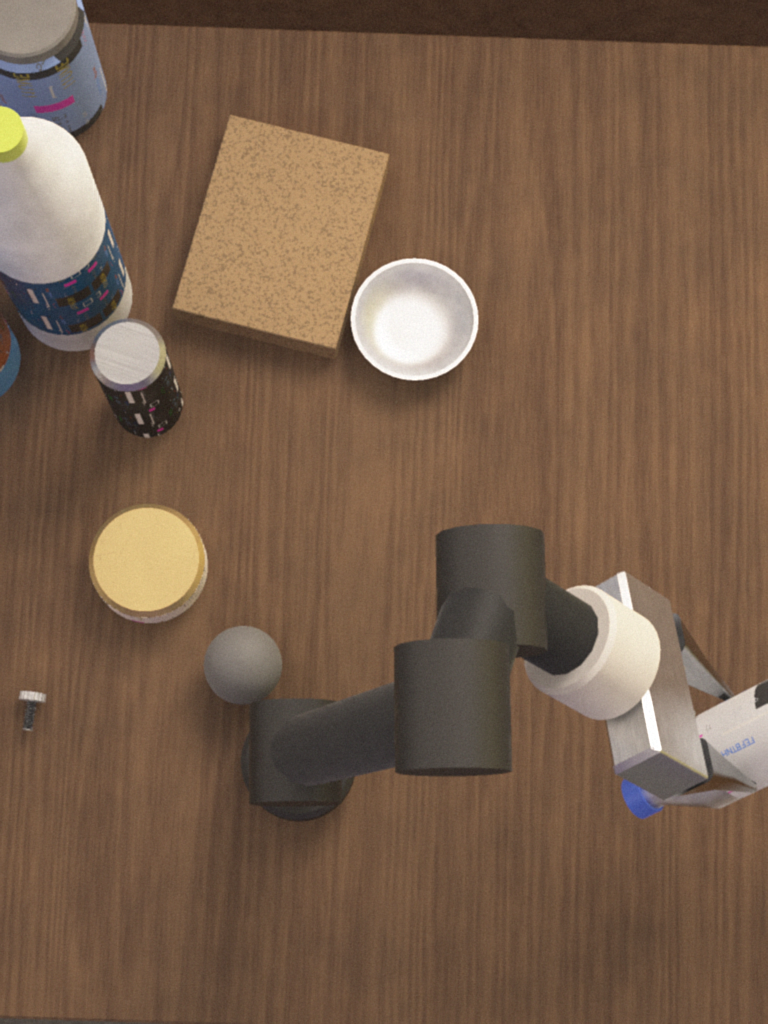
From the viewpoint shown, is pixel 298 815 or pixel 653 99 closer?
pixel 298 815

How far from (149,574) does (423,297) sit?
30.3cm

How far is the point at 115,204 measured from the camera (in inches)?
57.17

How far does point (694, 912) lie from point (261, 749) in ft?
1.14

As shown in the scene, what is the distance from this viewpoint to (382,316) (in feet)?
4.69

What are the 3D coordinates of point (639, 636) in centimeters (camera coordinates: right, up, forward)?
(15.2, -7.4, 110.8)

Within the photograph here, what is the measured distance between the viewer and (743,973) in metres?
1.33

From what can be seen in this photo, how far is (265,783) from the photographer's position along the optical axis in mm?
1239

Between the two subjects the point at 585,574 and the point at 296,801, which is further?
the point at 585,574

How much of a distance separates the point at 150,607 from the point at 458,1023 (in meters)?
0.37

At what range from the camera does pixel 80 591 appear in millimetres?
1386

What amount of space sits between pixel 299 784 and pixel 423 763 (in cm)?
27.2

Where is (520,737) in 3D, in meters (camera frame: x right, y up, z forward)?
(0.101, -0.166, 1.366)

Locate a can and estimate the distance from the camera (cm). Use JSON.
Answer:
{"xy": [137, 377], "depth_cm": 128.3}

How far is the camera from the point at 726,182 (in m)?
1.46

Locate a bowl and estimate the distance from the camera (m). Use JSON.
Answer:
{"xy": [414, 319], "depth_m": 1.431}

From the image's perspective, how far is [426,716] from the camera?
38.65 inches

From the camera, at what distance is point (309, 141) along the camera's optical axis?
1436 millimetres

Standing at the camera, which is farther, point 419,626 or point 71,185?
point 419,626
